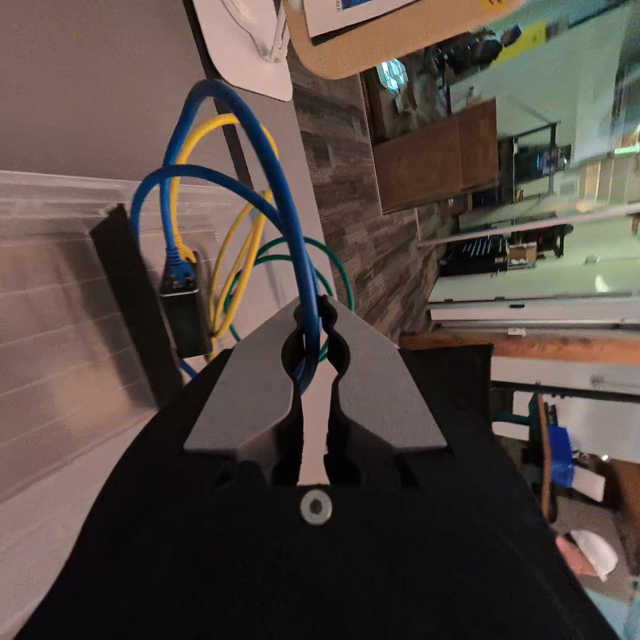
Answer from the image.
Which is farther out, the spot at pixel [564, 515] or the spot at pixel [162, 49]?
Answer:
spot at pixel [564, 515]
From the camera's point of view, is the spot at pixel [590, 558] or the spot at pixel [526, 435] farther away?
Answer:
spot at pixel [526, 435]
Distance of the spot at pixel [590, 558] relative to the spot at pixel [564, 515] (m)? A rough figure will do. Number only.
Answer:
4.7
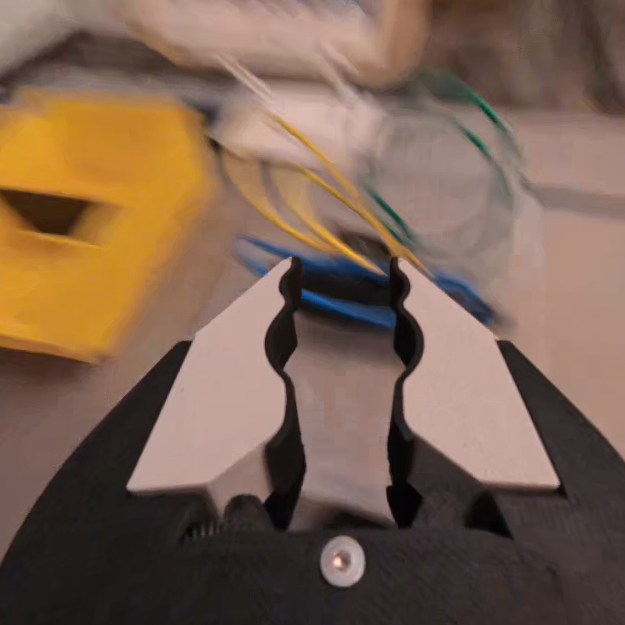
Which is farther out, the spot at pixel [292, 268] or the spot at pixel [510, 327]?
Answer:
spot at pixel [510, 327]
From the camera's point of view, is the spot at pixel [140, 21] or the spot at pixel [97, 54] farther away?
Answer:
spot at pixel [97, 54]
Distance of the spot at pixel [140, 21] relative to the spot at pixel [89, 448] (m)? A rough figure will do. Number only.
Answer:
0.6
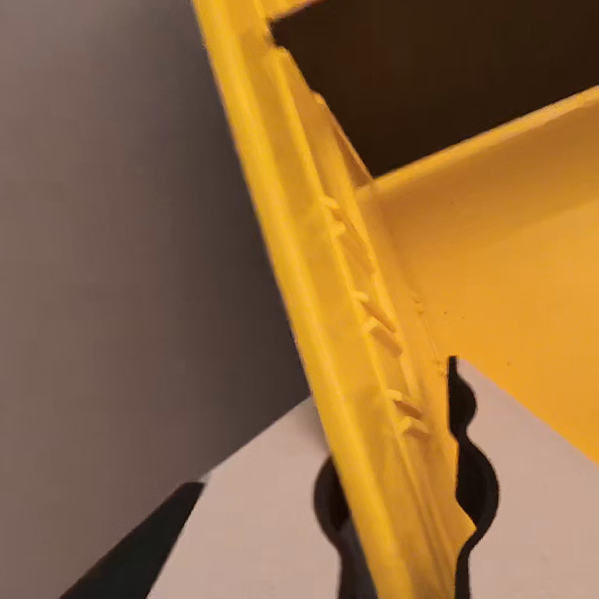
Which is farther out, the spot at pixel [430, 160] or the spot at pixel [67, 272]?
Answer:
spot at pixel [67, 272]
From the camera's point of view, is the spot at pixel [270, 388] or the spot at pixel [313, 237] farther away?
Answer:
spot at pixel [270, 388]
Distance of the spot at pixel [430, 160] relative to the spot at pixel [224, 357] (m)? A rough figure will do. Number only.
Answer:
0.1
